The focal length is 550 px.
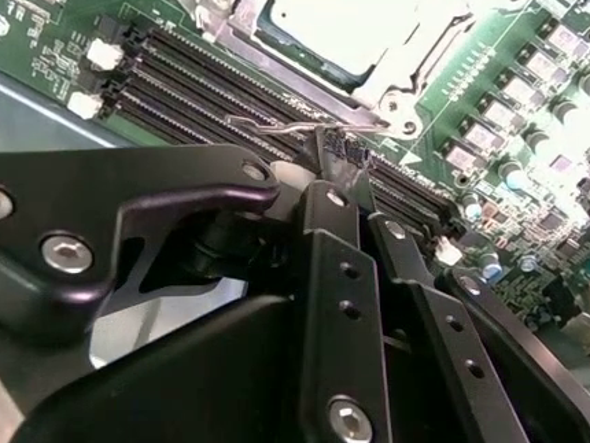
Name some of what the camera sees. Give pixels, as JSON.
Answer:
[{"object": "thin wire lever", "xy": [272, 128]}]

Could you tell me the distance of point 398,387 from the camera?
0.089 meters

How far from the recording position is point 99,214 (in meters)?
0.083

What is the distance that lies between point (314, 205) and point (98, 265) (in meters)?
0.055

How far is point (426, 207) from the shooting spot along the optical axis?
223mm

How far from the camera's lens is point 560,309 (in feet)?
0.756

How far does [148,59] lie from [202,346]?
144 mm

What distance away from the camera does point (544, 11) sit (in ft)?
0.602

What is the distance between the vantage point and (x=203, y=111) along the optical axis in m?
0.205

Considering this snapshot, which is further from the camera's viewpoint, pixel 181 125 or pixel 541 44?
pixel 181 125

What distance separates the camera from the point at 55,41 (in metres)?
0.196

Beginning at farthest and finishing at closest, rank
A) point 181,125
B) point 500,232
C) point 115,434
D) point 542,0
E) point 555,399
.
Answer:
point 500,232 > point 181,125 > point 542,0 > point 555,399 > point 115,434

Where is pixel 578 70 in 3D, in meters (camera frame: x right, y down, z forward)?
(0.100, -0.053, 0.193)

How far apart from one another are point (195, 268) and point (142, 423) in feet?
0.171

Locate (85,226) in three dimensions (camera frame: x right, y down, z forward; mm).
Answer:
(-31, 1, 79)

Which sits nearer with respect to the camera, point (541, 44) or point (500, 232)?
point (541, 44)

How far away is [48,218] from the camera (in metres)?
0.077

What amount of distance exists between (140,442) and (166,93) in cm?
16.1
